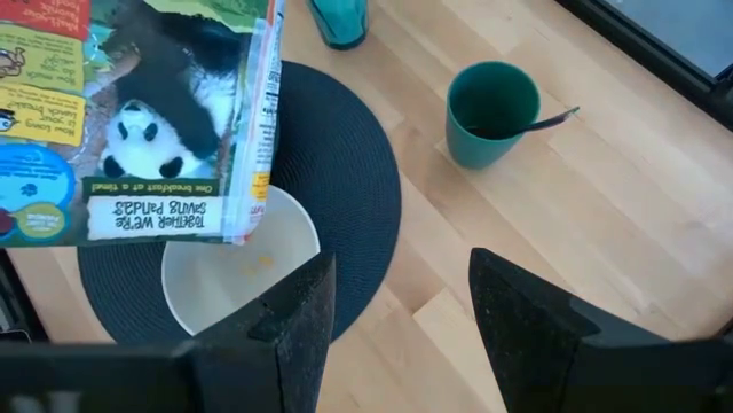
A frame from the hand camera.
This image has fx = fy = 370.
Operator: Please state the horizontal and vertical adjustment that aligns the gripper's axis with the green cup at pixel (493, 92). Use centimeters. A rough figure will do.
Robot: right 11 cm and up 3 cm
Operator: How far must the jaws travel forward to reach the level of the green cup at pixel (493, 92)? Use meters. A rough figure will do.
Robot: approx. 0.28 m
